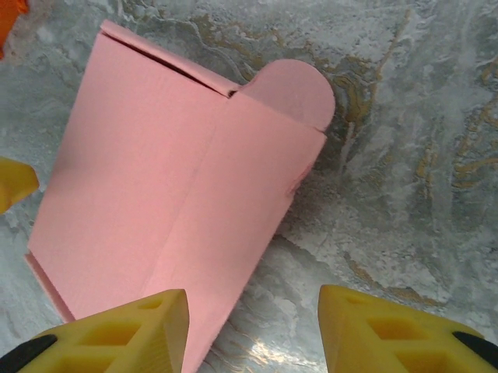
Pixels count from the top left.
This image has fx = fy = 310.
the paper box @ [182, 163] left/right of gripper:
Left.
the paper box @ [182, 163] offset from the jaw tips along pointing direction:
5 cm.
